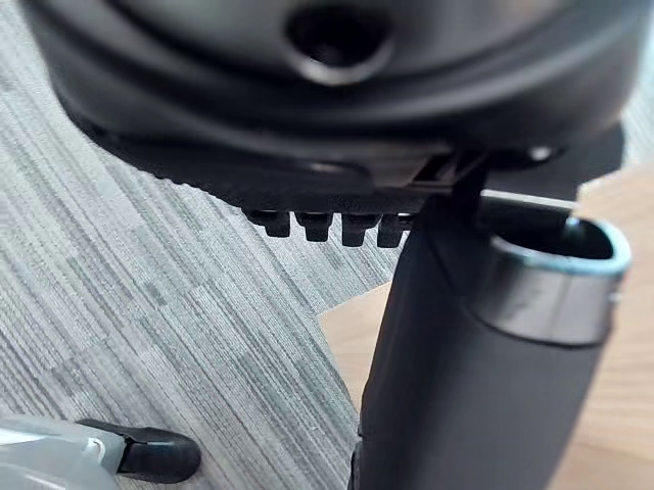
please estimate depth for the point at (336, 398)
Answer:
Maybe 62.6 centimetres.
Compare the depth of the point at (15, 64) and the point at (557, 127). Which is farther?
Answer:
The point at (15, 64) is more distant.
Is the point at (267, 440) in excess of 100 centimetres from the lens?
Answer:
no
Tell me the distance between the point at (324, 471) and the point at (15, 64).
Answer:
approx 95.6 centimetres
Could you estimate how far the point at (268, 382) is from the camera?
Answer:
Around 57.9 centimetres.
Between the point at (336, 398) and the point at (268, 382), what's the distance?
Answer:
It comes to 14.8 centimetres.
